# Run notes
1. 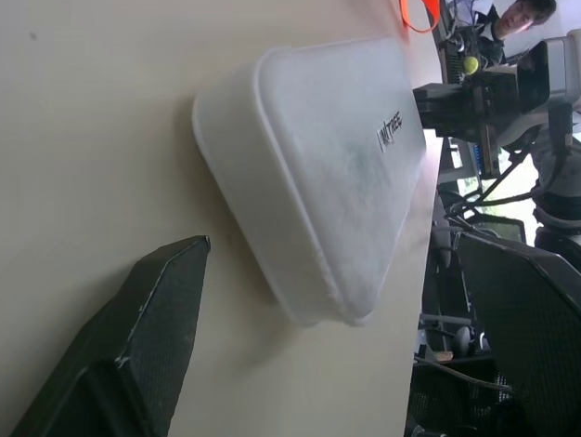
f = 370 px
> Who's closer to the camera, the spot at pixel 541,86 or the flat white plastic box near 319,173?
the flat white plastic box near 319,173
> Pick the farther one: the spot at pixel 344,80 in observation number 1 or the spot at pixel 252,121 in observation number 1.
the spot at pixel 344,80 in observation number 1
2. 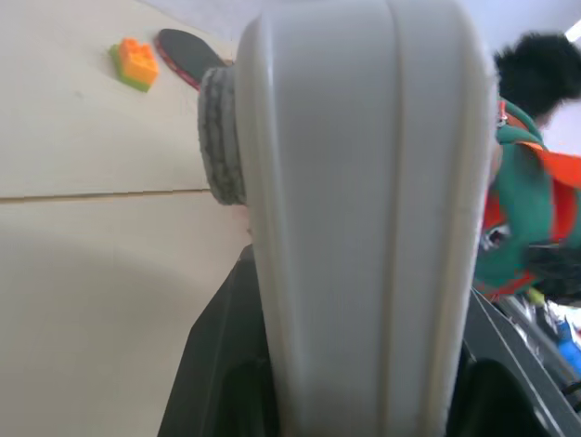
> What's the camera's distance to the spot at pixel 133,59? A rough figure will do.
367 mm
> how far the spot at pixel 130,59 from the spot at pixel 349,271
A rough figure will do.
388 mm
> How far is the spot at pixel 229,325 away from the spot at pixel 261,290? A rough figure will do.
11 mm
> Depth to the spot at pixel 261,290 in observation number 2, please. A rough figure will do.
57 mm
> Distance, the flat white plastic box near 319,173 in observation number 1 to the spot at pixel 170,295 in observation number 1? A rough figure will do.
48 mm
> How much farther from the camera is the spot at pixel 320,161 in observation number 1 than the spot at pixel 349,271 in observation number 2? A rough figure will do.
40 mm
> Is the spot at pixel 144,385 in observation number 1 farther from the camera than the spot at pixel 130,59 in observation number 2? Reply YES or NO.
NO
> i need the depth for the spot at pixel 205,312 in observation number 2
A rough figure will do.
67 mm
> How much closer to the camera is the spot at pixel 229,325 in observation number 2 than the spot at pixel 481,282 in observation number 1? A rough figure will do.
26 mm
